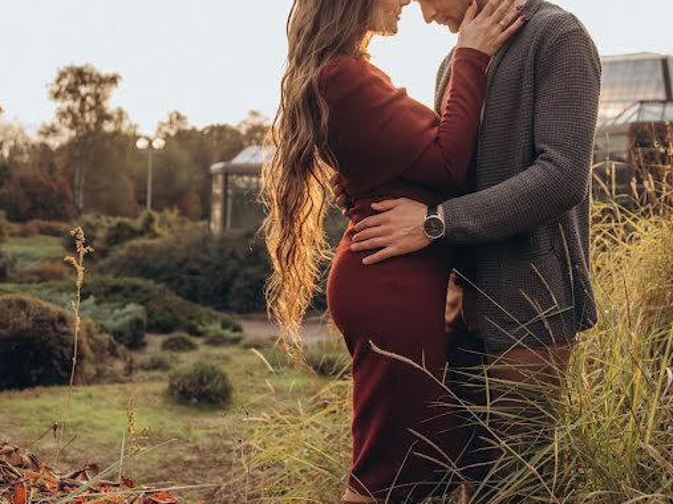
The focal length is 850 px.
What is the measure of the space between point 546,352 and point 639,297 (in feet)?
3.45

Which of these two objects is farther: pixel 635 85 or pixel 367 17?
pixel 635 85

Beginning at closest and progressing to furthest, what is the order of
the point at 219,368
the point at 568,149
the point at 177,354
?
the point at 568,149 → the point at 219,368 → the point at 177,354

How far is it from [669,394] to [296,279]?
3.65 feet

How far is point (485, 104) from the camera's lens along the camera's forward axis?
2325 millimetres

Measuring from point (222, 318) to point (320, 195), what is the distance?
8266mm

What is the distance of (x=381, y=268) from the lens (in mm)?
2241

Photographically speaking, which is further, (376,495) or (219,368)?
(219,368)

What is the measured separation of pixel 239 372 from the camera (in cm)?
750

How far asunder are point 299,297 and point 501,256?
70cm

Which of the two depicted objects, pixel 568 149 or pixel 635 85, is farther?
pixel 635 85

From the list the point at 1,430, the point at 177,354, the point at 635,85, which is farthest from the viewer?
the point at 635,85

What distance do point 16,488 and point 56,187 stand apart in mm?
26619

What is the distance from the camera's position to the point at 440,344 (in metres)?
2.24

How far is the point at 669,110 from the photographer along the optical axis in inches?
584

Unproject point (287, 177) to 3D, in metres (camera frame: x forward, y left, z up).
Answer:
(2.42, 0.14, 0.22)

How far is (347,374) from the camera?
4458 mm

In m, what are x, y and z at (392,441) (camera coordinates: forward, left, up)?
(2.23, -0.14, -0.49)

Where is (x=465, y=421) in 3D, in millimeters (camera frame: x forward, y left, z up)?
(2310, -343, -453)

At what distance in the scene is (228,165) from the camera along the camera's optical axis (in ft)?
61.3

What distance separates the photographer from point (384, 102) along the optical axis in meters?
2.23

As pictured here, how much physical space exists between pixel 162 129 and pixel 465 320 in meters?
39.2

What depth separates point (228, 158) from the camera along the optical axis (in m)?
33.9
